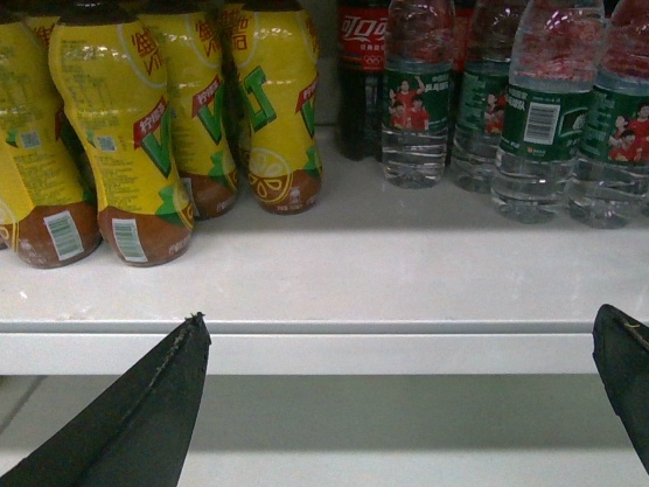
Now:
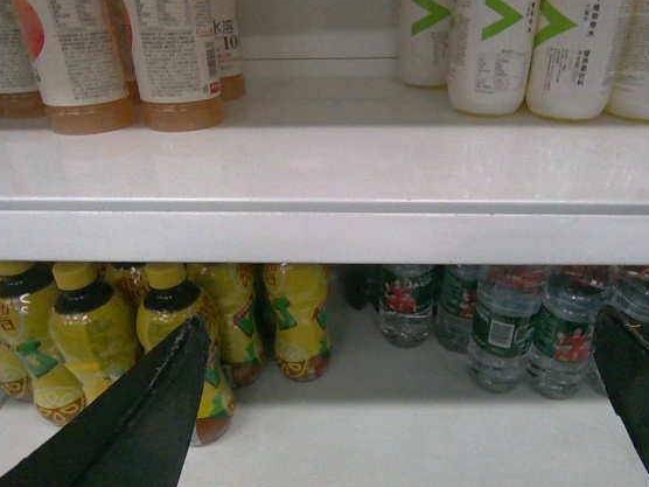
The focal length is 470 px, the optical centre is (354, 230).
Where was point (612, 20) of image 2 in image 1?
out of view
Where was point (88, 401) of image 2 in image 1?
out of view
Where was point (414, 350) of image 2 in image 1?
[426, 191]
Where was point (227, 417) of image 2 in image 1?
[182, 227]
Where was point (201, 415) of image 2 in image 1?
[144, 212]
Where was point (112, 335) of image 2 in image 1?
[14, 70]
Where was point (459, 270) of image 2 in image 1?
[484, 65]
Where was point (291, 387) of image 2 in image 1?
[270, 218]
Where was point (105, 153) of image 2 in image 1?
out of view
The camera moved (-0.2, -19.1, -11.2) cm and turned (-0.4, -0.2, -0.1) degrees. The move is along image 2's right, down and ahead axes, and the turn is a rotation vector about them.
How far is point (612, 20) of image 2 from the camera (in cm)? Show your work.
Match in image 1: out of view, so can't triangulate
Depth by eye ≈ 34.0 cm
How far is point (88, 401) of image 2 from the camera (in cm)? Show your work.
Match in image 1: out of view, so can't triangulate
Depth by eye ≈ 43.6 cm
